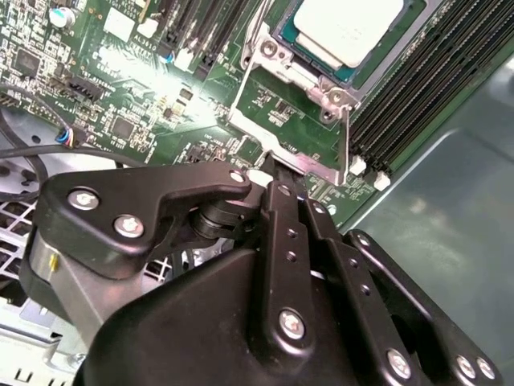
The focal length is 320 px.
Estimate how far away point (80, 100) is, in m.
0.185
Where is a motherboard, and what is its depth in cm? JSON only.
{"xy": [336, 86], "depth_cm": 17.8}
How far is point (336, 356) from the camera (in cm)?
6.9
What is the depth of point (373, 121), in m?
0.191
